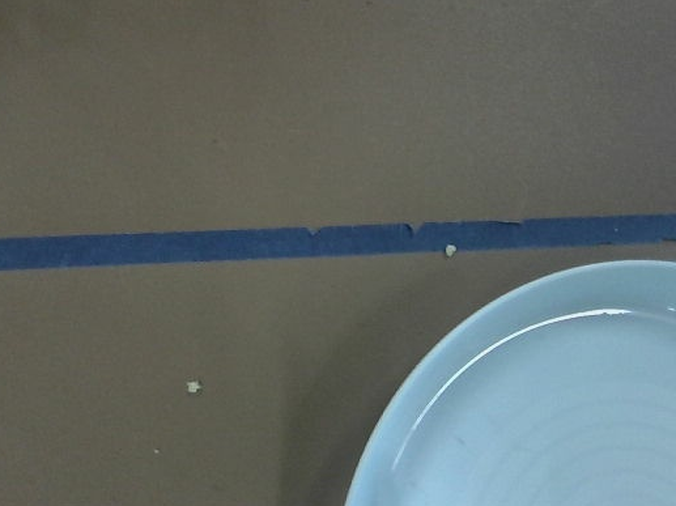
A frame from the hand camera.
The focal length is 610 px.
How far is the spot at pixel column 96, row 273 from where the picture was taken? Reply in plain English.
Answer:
Maybe 17.9 centimeters.
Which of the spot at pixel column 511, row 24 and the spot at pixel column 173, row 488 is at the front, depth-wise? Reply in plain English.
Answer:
Going with the spot at pixel column 173, row 488.
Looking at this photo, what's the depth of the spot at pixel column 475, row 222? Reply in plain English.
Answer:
The spot at pixel column 475, row 222 sits about 19.7 centimeters away.
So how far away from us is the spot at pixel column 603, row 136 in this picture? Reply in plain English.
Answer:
It's 20.8 centimeters away.
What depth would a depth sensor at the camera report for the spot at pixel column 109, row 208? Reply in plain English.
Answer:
Estimated at 18.3 centimeters.
